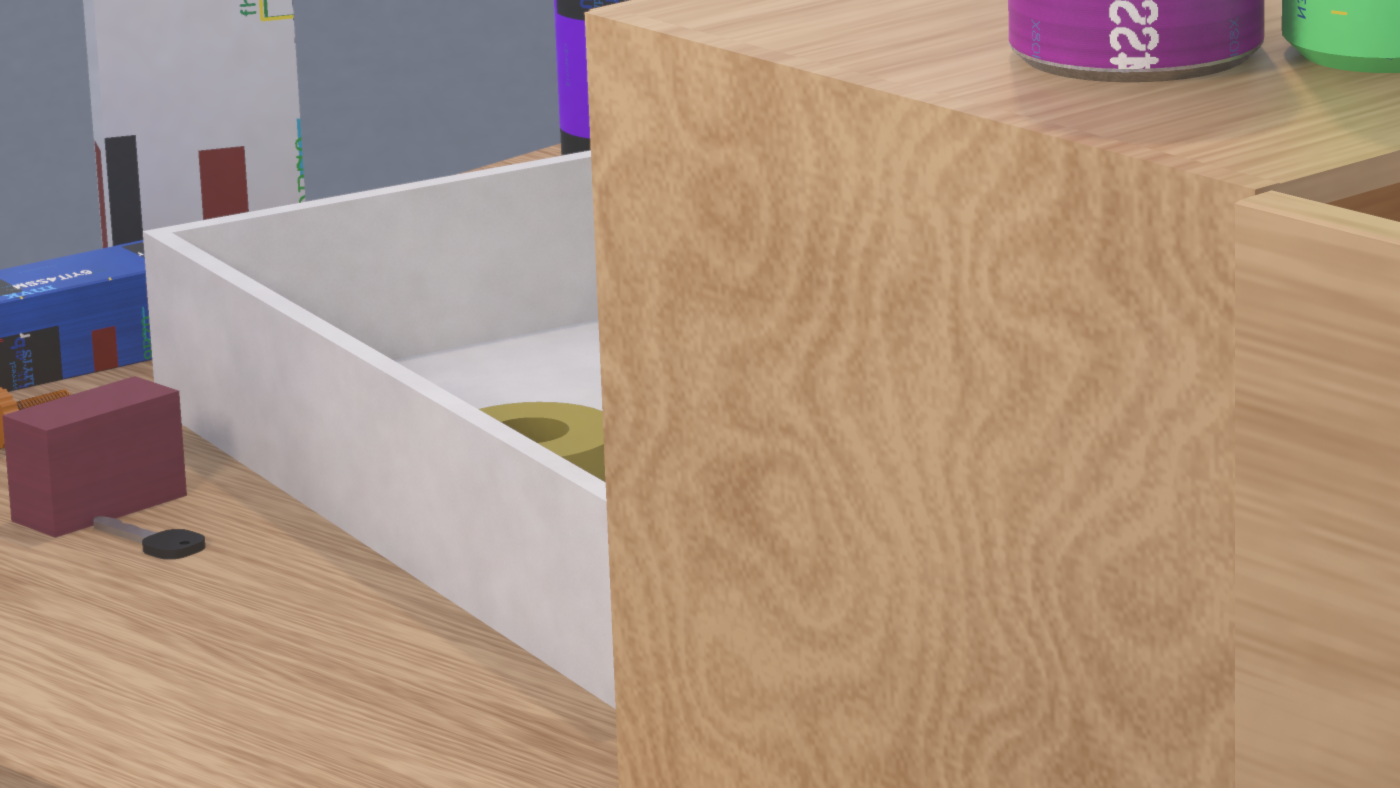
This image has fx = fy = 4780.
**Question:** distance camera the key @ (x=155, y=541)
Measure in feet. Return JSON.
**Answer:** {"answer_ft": 5.9}

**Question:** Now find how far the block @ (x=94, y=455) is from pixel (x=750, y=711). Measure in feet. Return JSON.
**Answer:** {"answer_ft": 1.4}

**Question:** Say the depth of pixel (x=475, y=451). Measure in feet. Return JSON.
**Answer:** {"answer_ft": 5.5}

